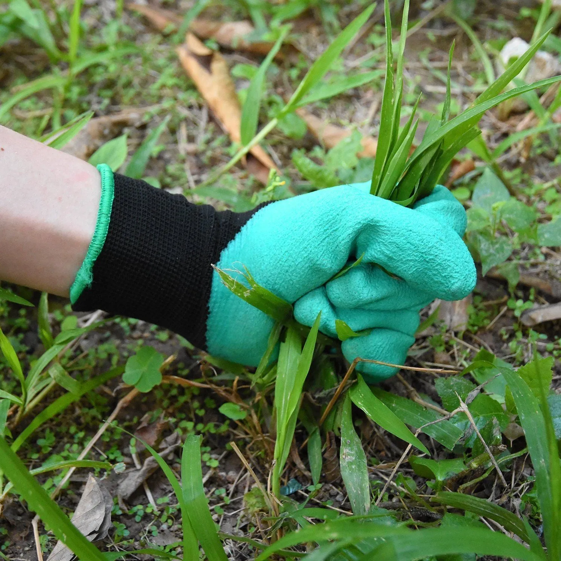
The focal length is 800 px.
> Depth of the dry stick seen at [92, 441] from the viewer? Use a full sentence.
The dry stick seen at [92, 441] is at a depth of 375 mm.
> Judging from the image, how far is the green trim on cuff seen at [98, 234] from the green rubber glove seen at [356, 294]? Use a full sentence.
distance from the green trim on cuff seen at [98, 234] to the green rubber glove seen at [356, 294] is roughly 115 mm
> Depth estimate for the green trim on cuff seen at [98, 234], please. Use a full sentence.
The distance from the camera to the green trim on cuff seen at [98, 234] is 350 mm.
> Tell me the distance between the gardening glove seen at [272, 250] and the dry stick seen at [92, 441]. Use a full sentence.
From the gardening glove seen at [272, 250] to the dry stick seen at [92, 441] it is 124 mm.
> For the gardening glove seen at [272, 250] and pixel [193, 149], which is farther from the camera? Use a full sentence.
Looking at the gardening glove seen at [272, 250] and pixel [193, 149], the one further back is pixel [193, 149].
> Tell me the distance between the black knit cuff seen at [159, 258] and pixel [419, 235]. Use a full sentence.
Pixel [419, 235] lies at a distance from the black knit cuff seen at [159, 258] of about 116 mm.
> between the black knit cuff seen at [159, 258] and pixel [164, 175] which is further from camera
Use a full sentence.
Given the black knit cuff seen at [159, 258] and pixel [164, 175], the farther one from the lens is pixel [164, 175].
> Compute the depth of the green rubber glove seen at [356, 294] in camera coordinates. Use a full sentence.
From the viewpoint of this photo, the green rubber glove seen at [356, 294] is 342 mm away.
